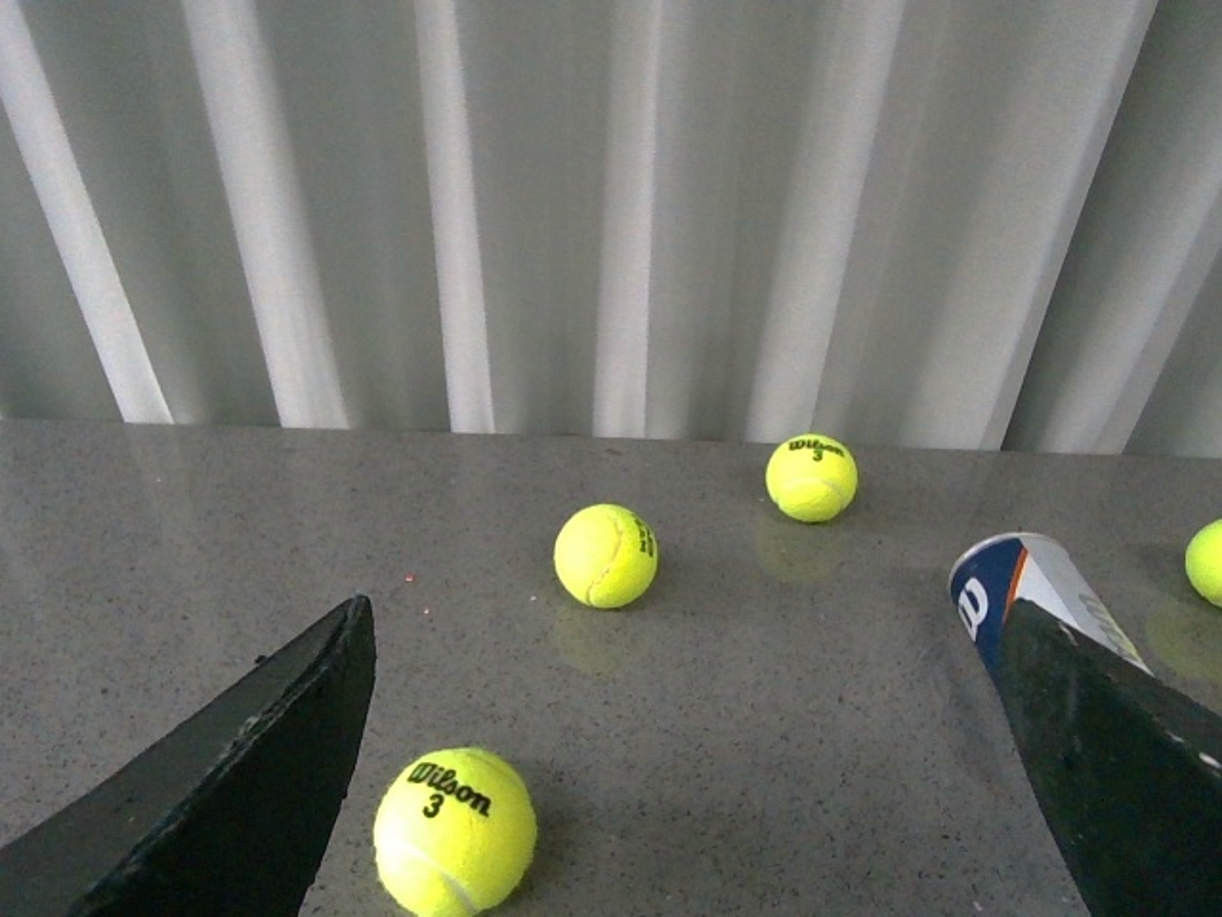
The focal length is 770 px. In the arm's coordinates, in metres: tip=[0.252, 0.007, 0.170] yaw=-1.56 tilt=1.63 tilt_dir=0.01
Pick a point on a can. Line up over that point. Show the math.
Can: at (1032, 583)
Where the gripper would land: below the image
Gap right in the image ~ 0.205 m
Gap up in the image ~ 0.227 m
Image right, in the arm's axes = (cos(yaw), sin(yaw)) = (cos(-1.56), sin(-1.56)) = (0.011, -1.000)
Image up, in the arm's axes = (-sin(yaw), cos(yaw)) = (1.000, 0.011)
Move = gap right * image right + gap up * image up = 0.205 * (0.011, -1.000) + 0.227 * (1.000, 0.011) = (0.229, -0.203) m
Target = tip + move = (0.252, 0.007) + (0.229, -0.203) = (0.481, -0.196) m
Distance to move = sqrt(0.229**2 + (-0.203)**2) = 0.306 m
Lined up before moving (within 0.02 m)? 0.306 >= 0.02, so no
